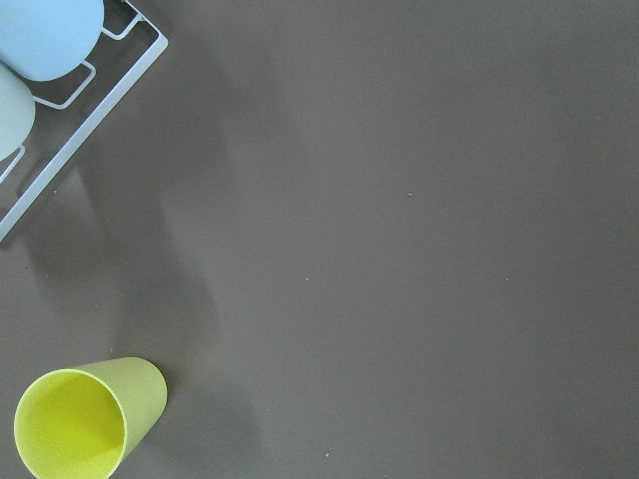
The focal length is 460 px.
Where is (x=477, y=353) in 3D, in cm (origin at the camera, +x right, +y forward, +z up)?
(11.5, 33.9, -8.2)

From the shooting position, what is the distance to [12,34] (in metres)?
0.261

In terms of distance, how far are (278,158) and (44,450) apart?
25.4cm

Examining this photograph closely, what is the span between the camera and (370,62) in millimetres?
355

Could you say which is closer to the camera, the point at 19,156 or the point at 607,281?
the point at 607,281

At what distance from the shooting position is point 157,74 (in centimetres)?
37.3

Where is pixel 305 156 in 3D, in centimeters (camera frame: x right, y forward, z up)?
(-1.2, 35.8, 6.6)

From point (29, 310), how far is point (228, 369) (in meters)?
0.173

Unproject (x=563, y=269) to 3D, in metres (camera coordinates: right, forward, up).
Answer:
(0.176, 0.335, -0.020)

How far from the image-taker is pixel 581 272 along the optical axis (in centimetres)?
33.3

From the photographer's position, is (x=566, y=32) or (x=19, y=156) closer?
(x=566, y=32)

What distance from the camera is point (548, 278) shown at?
1.102 feet

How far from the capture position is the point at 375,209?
0.351m

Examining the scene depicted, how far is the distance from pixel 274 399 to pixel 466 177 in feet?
0.727

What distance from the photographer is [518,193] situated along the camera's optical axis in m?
0.340

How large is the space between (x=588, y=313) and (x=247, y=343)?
0.251 m

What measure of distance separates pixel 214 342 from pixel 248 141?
159 mm

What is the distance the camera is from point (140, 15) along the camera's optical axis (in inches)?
14.37

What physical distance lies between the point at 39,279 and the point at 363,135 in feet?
0.939

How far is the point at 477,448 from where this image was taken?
1.106 feet
